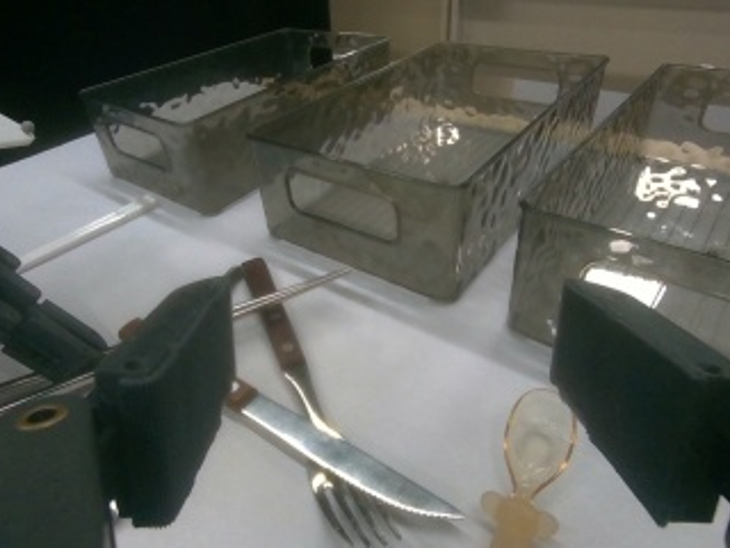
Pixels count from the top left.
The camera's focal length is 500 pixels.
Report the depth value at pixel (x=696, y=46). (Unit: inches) 28.8 in
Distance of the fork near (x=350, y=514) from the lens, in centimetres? 19.1 cm
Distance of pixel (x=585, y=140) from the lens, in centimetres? 28.0 cm
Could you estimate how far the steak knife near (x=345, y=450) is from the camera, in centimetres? 21.1 cm
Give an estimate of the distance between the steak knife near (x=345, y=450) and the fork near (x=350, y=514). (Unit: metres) 0.026 m
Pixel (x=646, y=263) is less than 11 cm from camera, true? no
